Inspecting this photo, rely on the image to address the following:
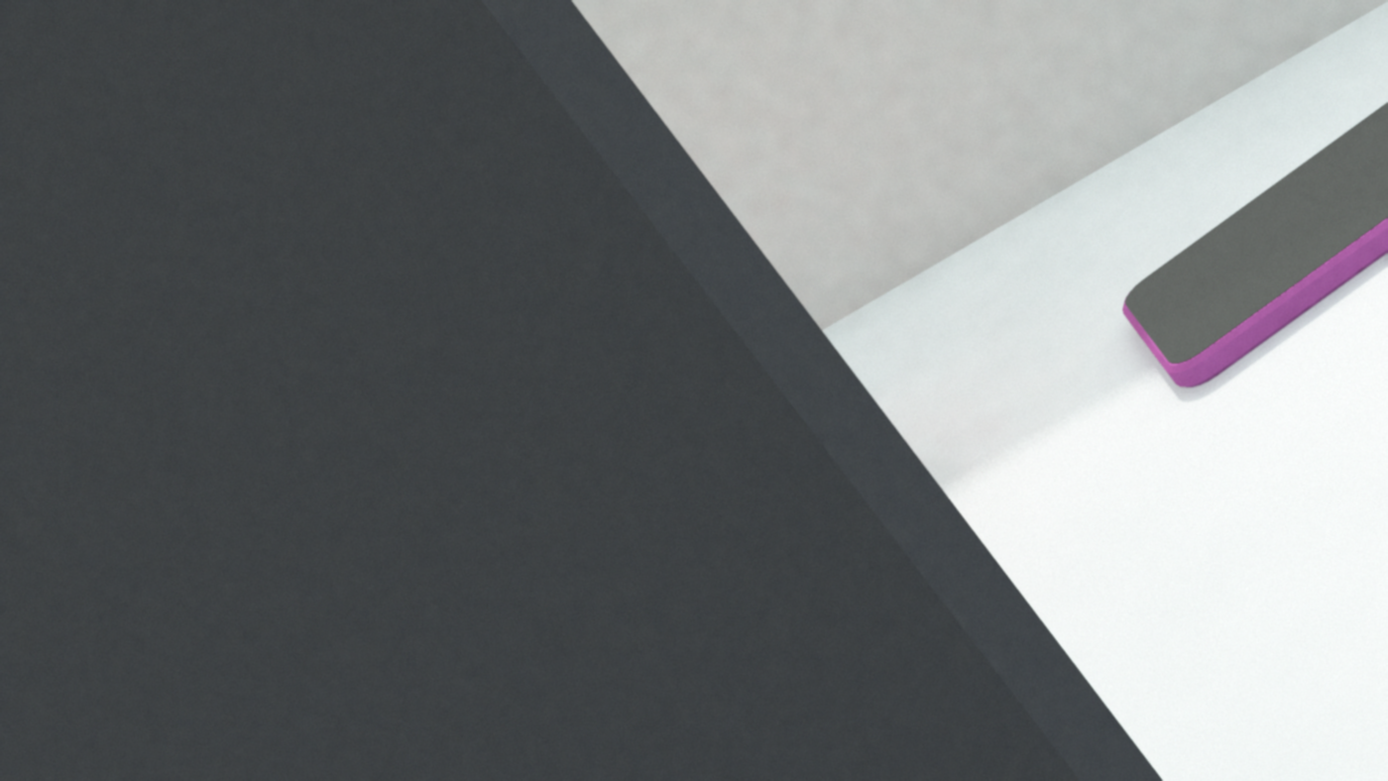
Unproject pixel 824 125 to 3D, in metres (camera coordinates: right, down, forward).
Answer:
(0.040, -0.082, 1.381)

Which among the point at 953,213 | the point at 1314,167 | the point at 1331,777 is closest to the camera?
the point at 1331,777

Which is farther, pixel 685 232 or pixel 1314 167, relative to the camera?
pixel 1314 167

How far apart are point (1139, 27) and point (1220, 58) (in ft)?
0.087

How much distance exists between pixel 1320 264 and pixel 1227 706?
0.189 metres

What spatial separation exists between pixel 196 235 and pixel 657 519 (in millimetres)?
80

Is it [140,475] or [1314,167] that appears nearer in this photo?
[140,475]

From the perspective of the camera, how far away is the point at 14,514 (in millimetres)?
697

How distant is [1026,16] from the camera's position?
1355 mm

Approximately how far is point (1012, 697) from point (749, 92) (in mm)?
726

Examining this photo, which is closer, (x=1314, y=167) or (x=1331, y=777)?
(x=1331, y=777)

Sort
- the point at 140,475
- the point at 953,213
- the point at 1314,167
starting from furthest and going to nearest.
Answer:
1. the point at 953,213
2. the point at 1314,167
3. the point at 140,475

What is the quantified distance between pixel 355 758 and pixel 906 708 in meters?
0.093

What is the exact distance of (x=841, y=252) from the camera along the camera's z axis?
1.401 m

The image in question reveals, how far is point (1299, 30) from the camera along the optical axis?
134.6 centimetres

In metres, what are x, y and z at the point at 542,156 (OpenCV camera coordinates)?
(-0.022, -0.033, 0.636)

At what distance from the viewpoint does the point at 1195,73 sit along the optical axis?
4.453 ft

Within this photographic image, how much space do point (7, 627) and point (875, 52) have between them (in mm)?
692

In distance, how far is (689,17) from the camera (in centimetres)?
137.0

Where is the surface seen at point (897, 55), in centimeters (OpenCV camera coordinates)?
(6.2, -10.2, 136.7)

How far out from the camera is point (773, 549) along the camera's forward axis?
66.3 cm

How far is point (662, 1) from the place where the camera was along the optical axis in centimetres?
136.8

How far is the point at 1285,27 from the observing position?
4.418 ft
